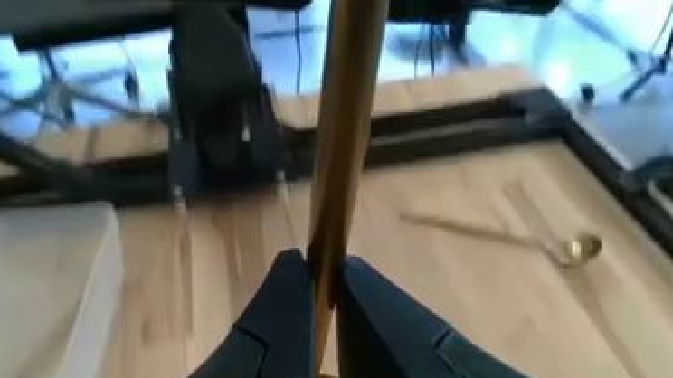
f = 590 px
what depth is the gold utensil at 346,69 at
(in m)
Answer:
0.085
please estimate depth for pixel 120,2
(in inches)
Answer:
35.4
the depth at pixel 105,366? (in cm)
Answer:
45.2
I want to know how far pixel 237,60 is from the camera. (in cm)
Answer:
53.3
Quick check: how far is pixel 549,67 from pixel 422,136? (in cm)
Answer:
208.2
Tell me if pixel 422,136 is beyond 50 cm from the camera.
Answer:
Yes.
